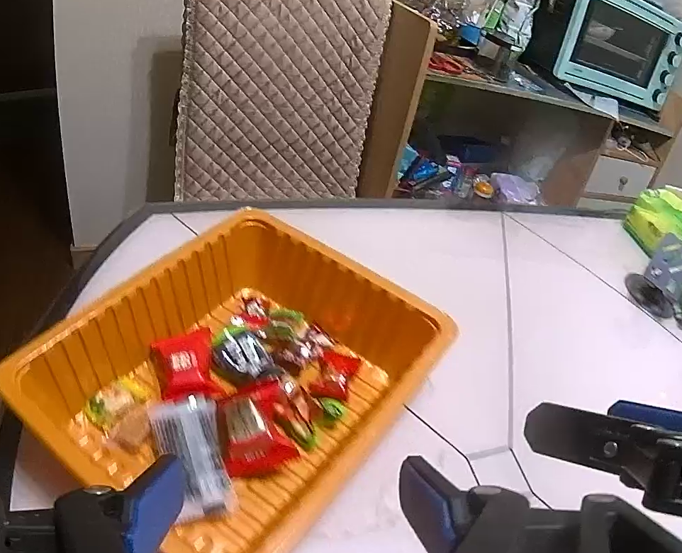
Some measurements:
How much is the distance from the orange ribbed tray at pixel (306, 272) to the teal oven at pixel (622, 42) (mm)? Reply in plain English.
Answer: The actual distance between the orange ribbed tray at pixel (306, 272) and the teal oven at pixel (622, 42) is close to 1267 mm.
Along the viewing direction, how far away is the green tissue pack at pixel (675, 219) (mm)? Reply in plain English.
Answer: Along the camera's viewing axis, the green tissue pack at pixel (675, 219) is 693 mm out.
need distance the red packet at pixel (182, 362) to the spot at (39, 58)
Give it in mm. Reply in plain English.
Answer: Measured in 3D, the distance from the red packet at pixel (182, 362) to the spot at (39, 58) is 2658 mm.
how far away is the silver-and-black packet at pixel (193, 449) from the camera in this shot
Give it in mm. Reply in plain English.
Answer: The silver-and-black packet at pixel (193, 449) is at a depth of 322 mm.
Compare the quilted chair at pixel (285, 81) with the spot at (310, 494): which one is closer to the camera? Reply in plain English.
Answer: The quilted chair at pixel (285, 81) and the spot at (310, 494) differ in depth, and the closer of them is the spot at (310, 494).
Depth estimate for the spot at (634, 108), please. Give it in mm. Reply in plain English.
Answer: The estimated depth of the spot at (634, 108) from the camera is 1325 mm.
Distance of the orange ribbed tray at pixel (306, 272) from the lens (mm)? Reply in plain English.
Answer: The orange ribbed tray at pixel (306, 272) is at a depth of 451 mm.
